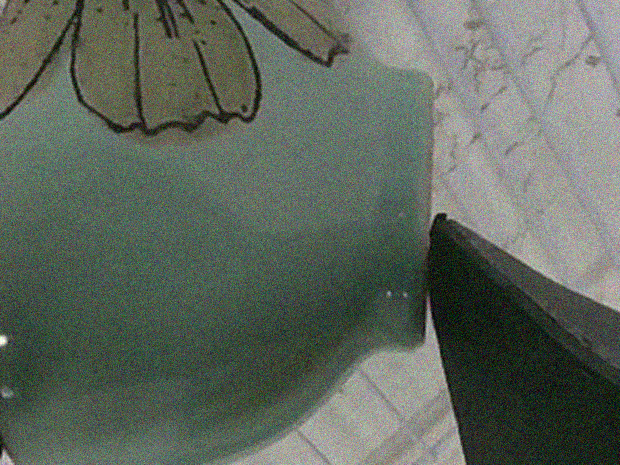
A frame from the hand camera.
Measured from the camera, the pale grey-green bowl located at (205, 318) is 0.118 m away.
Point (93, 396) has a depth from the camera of 0.117 m.
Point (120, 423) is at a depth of 0.120 m.
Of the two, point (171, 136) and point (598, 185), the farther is point (598, 185).
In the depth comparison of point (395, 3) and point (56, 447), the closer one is point (56, 447).
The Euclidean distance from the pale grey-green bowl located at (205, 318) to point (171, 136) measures 0.027 m.
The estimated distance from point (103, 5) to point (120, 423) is 0.062 m.
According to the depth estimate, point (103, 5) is 0.115 m from the camera.
